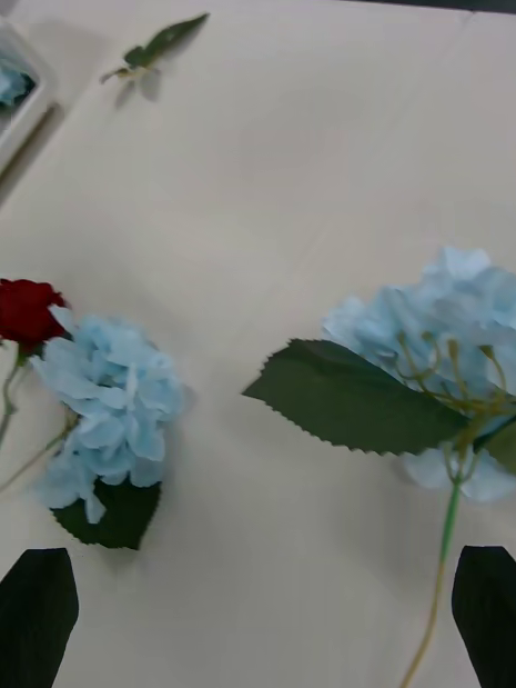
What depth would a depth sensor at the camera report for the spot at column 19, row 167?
635mm
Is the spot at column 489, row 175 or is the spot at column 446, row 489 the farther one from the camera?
the spot at column 489, row 175
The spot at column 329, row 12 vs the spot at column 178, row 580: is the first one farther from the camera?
yes
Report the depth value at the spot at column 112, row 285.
464mm
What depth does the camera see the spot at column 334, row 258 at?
356mm
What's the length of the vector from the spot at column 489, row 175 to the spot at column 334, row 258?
127mm
